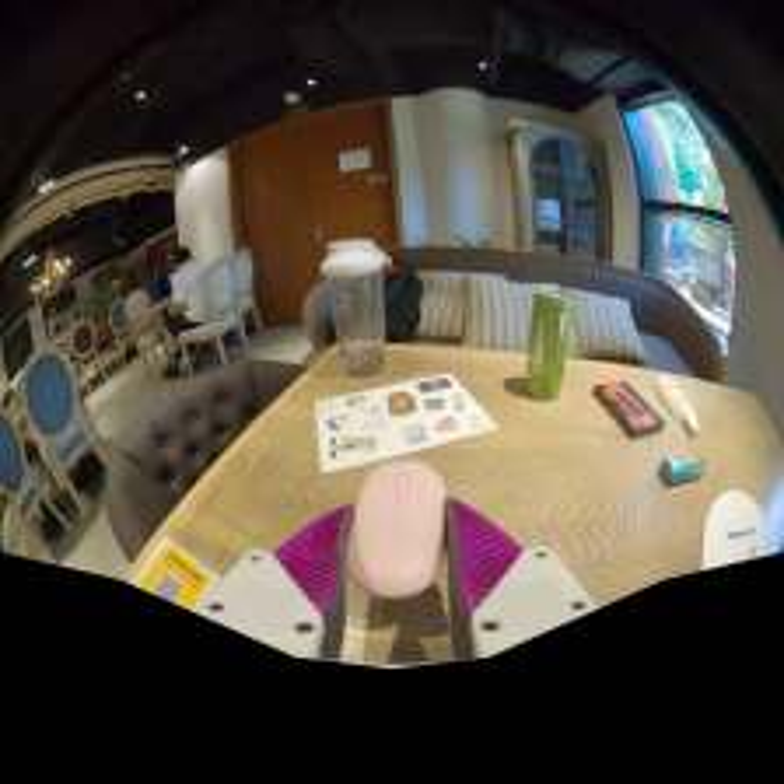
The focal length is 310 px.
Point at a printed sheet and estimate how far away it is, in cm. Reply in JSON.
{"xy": [407, 418], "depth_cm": 40.1}
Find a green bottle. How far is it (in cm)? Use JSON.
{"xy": [547, 341], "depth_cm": 36.4}
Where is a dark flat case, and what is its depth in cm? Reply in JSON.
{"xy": [628, 407], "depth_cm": 34.0}
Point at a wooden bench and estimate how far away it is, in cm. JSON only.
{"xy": [561, 474], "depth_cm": 28.4}
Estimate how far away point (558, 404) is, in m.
0.392
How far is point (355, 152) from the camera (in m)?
2.318
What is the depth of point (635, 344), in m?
0.886
